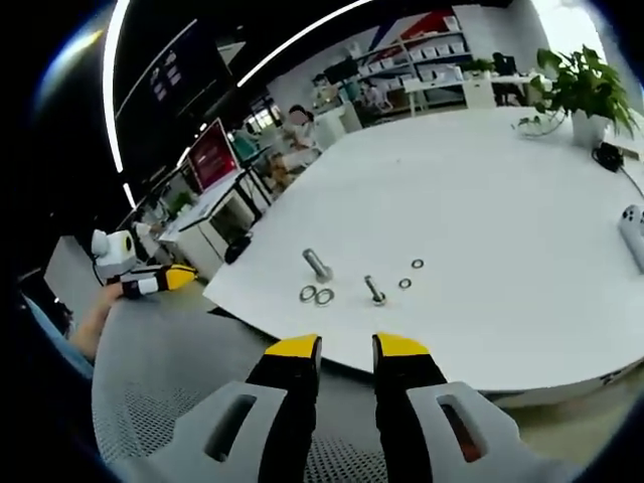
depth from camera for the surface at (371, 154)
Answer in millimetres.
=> ~768 millimetres
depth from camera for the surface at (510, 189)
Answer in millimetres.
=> ~328 millimetres
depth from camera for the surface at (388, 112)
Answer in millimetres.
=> ~3856 millimetres
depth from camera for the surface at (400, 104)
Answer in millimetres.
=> ~4166 millimetres
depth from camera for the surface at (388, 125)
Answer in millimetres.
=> ~1026 millimetres
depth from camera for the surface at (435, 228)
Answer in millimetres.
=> ~357 millimetres
